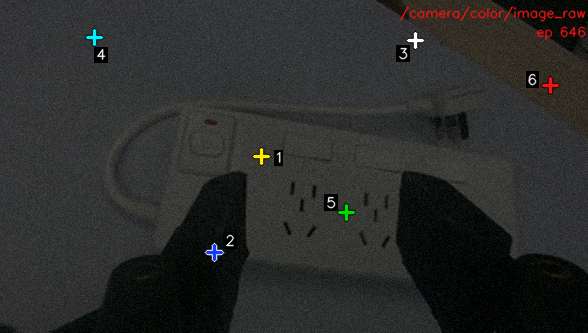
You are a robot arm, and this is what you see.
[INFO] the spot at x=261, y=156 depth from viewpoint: 22.7 cm
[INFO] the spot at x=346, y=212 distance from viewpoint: 22.6 cm
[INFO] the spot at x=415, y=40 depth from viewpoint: 30.3 cm
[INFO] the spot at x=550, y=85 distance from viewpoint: 34.2 cm
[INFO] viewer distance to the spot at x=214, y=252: 7.1 cm
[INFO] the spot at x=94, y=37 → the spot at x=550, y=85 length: 36.2 cm
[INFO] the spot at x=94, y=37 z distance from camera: 25.9 cm
